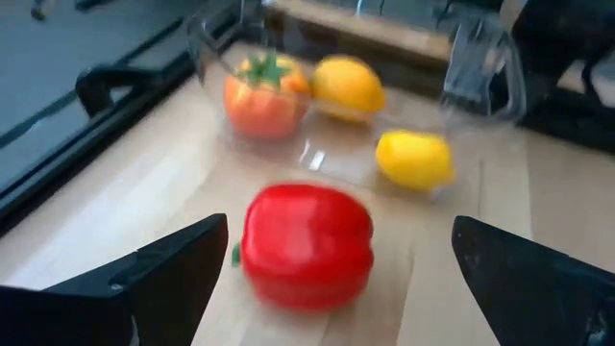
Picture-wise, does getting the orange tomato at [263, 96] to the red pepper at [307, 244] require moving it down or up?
down

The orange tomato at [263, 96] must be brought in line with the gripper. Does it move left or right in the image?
right

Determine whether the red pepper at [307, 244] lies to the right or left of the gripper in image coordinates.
left

